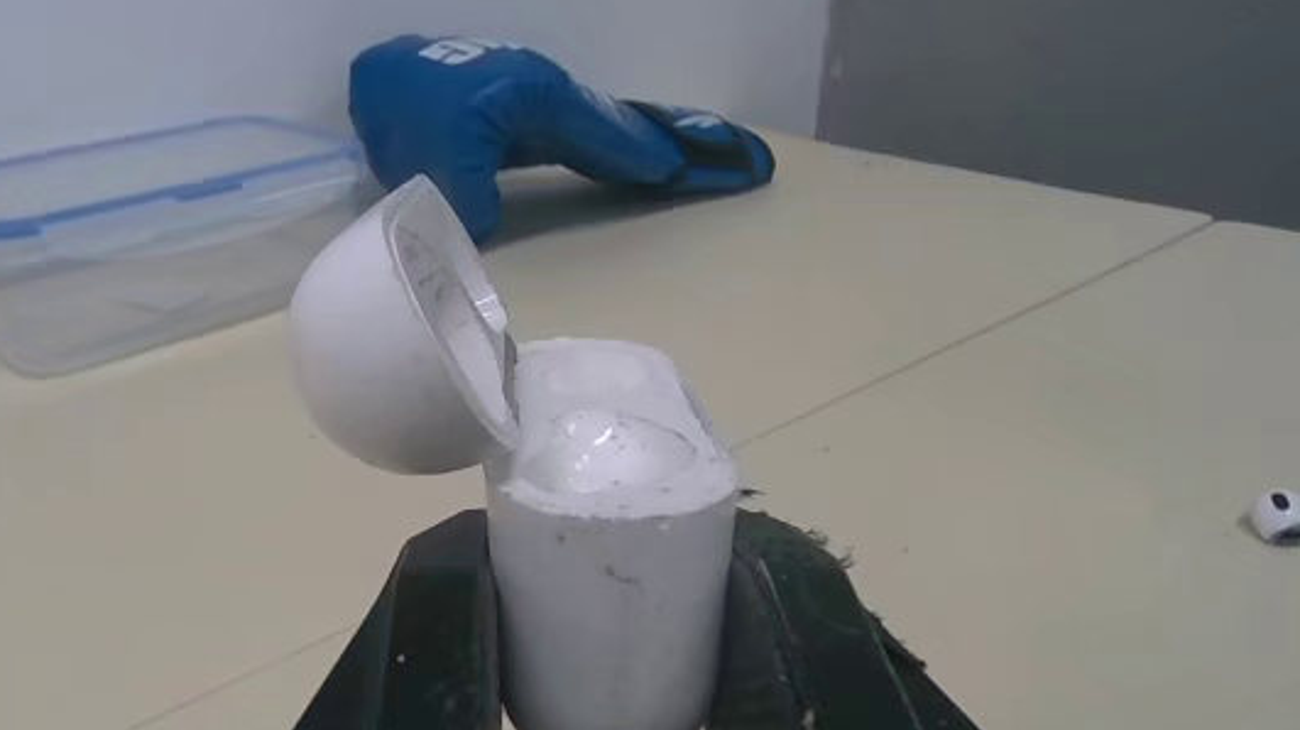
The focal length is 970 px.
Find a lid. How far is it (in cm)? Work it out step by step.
Location: (385, 327)
Endpoints: (343, 234), (460, 469)
Size in pixels = √((460 - 343)² + (469 - 234)²) = 263 px
Real size ≈ 2.0 cm
Depth = focal length · real size / size in pixels = 970 · 2.0 / 263 = 7.4 cm
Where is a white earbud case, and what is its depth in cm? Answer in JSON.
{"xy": [605, 532], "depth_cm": 7.2}
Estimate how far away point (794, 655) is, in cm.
6.7
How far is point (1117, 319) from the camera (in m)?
0.446
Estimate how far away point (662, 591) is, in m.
0.074
